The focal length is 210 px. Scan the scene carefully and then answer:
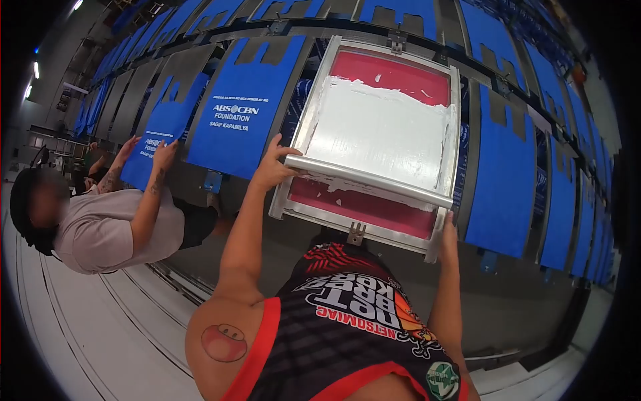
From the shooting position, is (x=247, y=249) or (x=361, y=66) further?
(x=361, y=66)

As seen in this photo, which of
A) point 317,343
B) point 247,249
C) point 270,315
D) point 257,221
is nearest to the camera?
point 317,343

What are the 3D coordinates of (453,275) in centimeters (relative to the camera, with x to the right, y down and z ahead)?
(32.4, 17.2, 37.5)

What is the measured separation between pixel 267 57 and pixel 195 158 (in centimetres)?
47.6

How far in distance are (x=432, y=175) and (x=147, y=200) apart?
894 mm

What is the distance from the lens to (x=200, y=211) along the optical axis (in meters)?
1.137

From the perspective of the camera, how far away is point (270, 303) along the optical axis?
0.209 meters

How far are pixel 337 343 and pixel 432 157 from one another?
544 mm

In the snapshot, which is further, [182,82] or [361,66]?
[182,82]

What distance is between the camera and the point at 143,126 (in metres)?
0.763

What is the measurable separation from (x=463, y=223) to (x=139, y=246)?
1023 millimetres

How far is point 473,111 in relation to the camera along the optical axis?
0.506 meters

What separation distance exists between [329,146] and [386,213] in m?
0.247

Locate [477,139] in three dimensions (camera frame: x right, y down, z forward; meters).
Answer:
(0.544, -0.205, 0.503)

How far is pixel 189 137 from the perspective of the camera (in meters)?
0.683

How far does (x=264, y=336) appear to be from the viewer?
16.1 cm

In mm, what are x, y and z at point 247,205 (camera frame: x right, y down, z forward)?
(-144, 9, 428)

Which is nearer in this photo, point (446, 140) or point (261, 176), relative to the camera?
point (261, 176)

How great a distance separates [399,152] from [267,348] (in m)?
0.553

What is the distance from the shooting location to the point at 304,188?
1.873 ft

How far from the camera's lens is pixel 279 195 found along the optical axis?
554 mm

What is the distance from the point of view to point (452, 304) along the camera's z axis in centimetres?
33.9

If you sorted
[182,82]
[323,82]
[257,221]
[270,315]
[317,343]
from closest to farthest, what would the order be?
[317,343]
[270,315]
[257,221]
[323,82]
[182,82]
